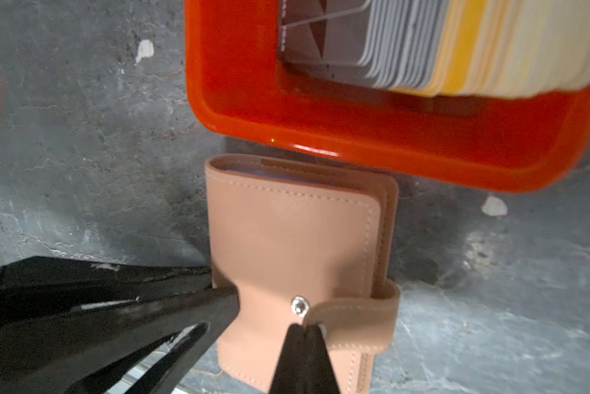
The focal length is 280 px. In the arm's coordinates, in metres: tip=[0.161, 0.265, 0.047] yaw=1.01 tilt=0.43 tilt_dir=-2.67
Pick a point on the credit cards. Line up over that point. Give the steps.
Credit cards: at (486, 11)
Spot straight below the gripper: (318, 304)
Error right in the image ≈ 0.040 m
Error up in the image ≈ 0.087 m
Image right, in the arm's axes = (cos(yaw), sin(yaw)) = (cos(1.01), sin(1.01)) = (0.532, 0.847)
Image up, in the arm's axes = (-sin(yaw), cos(yaw)) = (-0.847, 0.532)
Move = error right * image right + error up * image up = 0.040 * (0.532, 0.847) + 0.087 * (-0.847, 0.532) = (-0.052, 0.080) m
New position = tip + move = (0.161, 0.265) + (-0.052, 0.080) = (0.109, 0.345) m
Length of the move = sqrt((-0.052)^2 + 0.080^2) = 0.095 m
Lined up before moving (within 0.02 m)? 0.095 >= 0.02, so no
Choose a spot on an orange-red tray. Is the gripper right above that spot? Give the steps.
Orange-red tray: at (233, 54)
Spot straight below the gripper: (318, 304)
Error right in the image ≈ -0.027 m
Error up in the image ≈ 0.085 m
Image right, in the arm's axes = (cos(yaw), sin(yaw)) = (cos(1.01), sin(1.01)) = (0.532, 0.847)
Image up, in the arm's axes = (-sin(yaw), cos(yaw)) = (-0.847, 0.532)
Move = error right * image right + error up * image up = -0.027 * (0.532, 0.847) + 0.085 * (-0.847, 0.532) = (-0.086, 0.022) m
New position = tip + move = (0.161, 0.265) + (-0.086, 0.022) = (0.075, 0.287) m
Length of the move = sqrt((-0.086)^2 + 0.022^2) = 0.089 m
Lined up (within 0.02 m)? 0.089 >= 0.02, so no
